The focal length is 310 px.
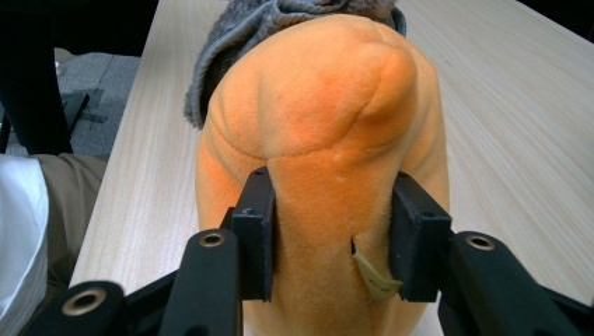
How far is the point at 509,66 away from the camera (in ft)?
1.209

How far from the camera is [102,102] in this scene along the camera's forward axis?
130.2 cm

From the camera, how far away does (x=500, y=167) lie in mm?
245

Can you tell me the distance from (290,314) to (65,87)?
5.530ft

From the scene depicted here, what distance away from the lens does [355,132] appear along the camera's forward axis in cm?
8.1

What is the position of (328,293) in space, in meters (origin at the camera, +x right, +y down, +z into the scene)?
(0.009, 0.035, 0.084)

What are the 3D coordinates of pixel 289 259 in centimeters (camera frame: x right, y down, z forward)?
(-0.2, 2.5, 8.4)

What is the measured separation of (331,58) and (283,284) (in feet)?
0.211

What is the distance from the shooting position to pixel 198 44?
34.5 cm

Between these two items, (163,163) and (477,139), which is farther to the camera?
(477,139)

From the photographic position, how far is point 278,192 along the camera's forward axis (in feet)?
0.277

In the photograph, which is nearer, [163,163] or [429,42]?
[163,163]

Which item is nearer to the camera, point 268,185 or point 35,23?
point 268,185

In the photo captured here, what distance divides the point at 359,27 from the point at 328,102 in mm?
27

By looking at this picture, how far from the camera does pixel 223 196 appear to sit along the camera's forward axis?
0.347ft

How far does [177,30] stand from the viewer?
1.199ft

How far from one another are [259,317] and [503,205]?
0.204 meters

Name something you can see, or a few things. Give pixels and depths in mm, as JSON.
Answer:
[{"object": "small tan tag", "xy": [374, 275], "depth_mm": 81}, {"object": "plush toy", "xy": [329, 140], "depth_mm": 81}]
